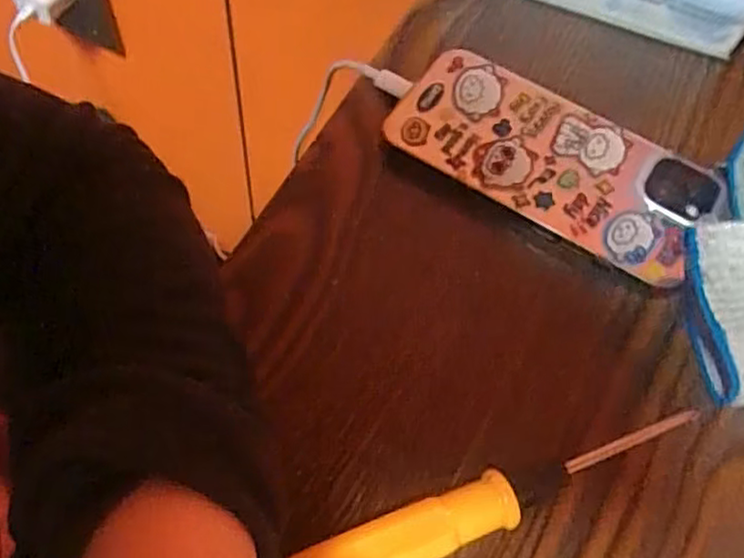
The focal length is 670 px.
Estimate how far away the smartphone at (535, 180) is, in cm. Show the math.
Opposite edges: (406, 92), (686, 232)
Real span parallel to the image plane ≈ 13.8 cm
Span in the image = √((686 - 406)² + (232 - 92)²) = 313 px
Depth = focal length × real span / span in the image = 670 × 13.8 / 313 = 29.5 cm
